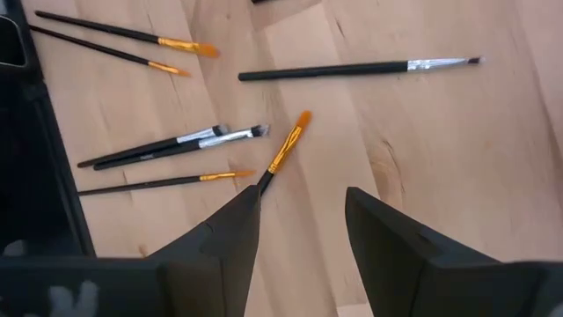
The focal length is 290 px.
Looking at the picture, would you say the long handle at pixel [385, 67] is left or right of the gold ferrule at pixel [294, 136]?
A. right B. left

A.

Which direction in the image should the thin paintbrush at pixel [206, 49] move to be in line with the gripper? Select right or left.
A. left B. right

B.

Assess: does a 19 centimeters forward motion of the gripper leave the fingertips short of the thin paintbrush?
A. No B. Yes

A.

The long handle is the goal: which vertical direction on screen gets the gold ferrule there?
A. down B. up

B.

